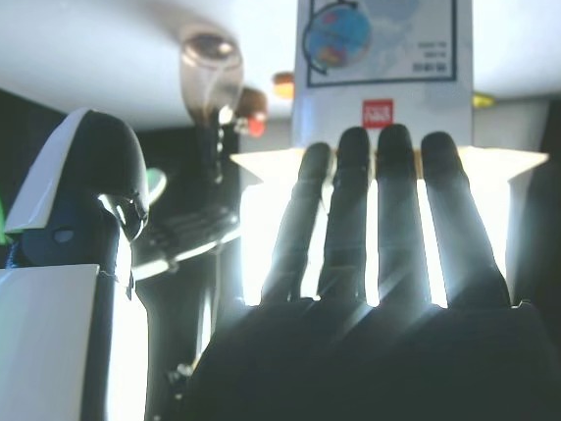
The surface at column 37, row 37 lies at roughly 39.7 cm from the camera.
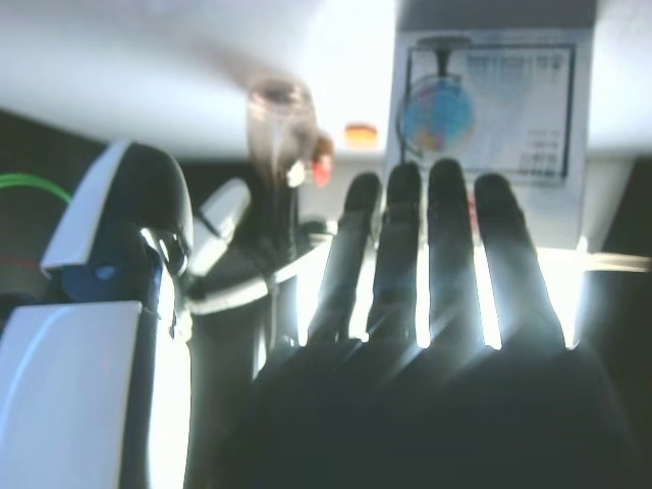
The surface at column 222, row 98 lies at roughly 37.4 cm from the camera.
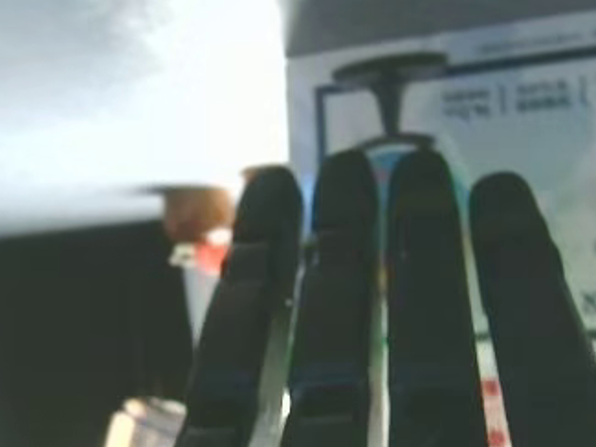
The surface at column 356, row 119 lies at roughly 19.8 cm from the camera.
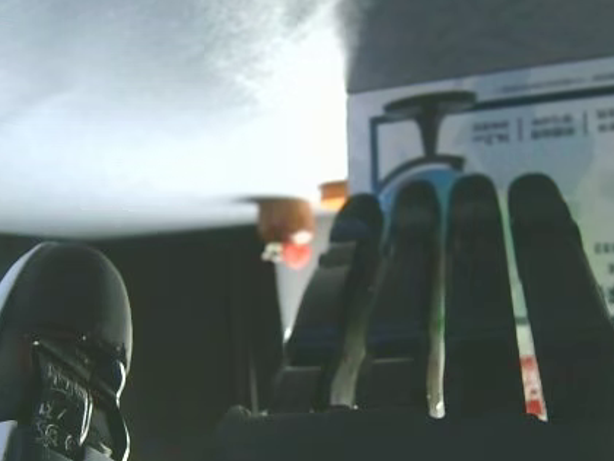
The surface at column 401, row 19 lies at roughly 15.0 cm from the camera.
